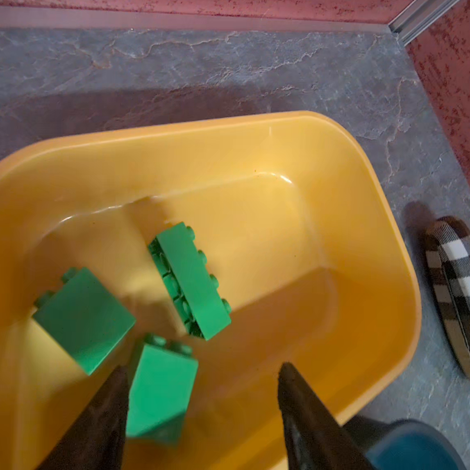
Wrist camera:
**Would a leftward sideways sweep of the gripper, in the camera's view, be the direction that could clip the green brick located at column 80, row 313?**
Yes.

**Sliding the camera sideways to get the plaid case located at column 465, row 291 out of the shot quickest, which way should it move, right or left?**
Left.

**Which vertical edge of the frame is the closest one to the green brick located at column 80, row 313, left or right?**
Left.

